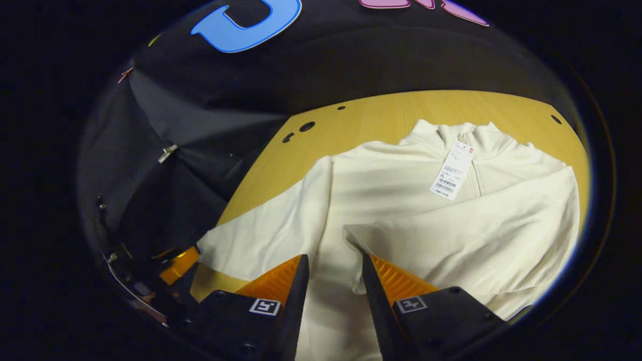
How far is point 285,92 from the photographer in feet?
1.597

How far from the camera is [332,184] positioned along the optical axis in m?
0.301

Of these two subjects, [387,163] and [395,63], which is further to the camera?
[395,63]

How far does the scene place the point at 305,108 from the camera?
568 millimetres

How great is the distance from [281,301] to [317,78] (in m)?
0.576

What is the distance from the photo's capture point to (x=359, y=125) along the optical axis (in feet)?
1.340

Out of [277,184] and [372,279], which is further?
[277,184]

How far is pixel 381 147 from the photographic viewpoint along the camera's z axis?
295mm

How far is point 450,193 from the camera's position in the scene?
187 mm

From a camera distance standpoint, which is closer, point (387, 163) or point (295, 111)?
point (387, 163)

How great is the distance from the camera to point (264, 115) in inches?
22.15

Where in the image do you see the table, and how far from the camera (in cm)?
(370,112), 43.3 cm

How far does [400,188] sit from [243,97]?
0.543 meters

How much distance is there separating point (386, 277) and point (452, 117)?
39.7 cm

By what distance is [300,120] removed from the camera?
0.602 m

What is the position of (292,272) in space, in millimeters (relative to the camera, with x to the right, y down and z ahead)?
(-23, 79, 113)

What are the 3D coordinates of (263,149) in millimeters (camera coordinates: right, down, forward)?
(-250, -155, 713)

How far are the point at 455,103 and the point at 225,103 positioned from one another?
70.1 cm
